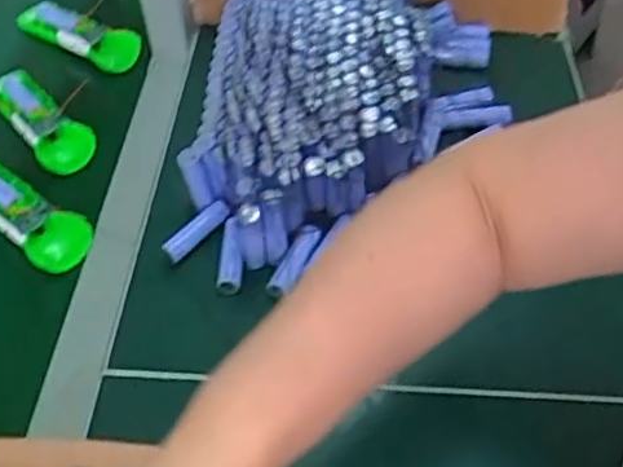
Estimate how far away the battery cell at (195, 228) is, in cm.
60.6
